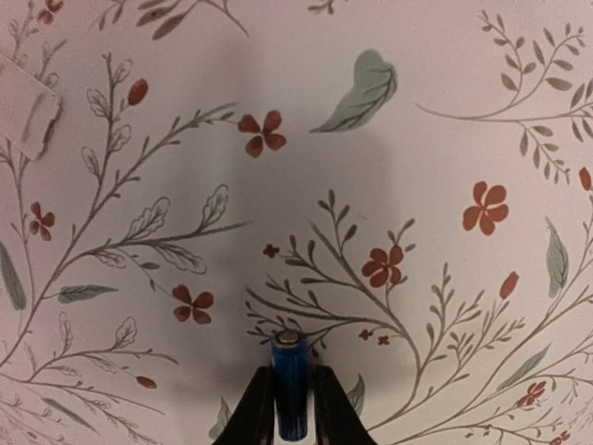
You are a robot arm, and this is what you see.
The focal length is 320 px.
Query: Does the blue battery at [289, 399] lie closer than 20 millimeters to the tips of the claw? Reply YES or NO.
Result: YES.
